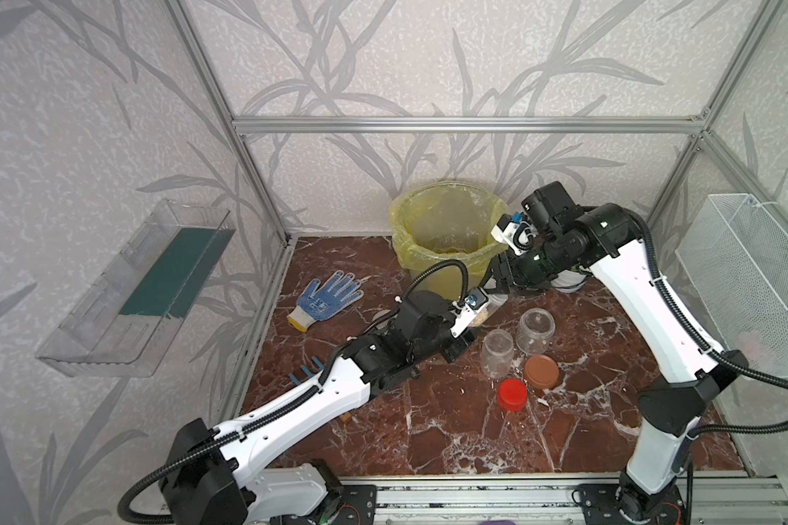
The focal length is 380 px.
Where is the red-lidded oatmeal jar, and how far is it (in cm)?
(496, 352), 84.2 cm
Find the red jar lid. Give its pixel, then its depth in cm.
(512, 394), 88.6 cm
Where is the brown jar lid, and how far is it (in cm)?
(540, 372), 92.1 cm
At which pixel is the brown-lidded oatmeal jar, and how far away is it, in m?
(534, 333), 0.891 m
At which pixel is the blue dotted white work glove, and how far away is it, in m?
(316, 304), 1.059 m
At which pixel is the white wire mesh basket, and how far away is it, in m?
(785, 305), 0.624 m
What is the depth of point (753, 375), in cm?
43.2
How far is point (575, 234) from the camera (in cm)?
49.6
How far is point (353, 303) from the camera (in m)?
1.066
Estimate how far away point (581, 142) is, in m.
1.029
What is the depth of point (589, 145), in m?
1.037
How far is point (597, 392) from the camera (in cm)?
90.4
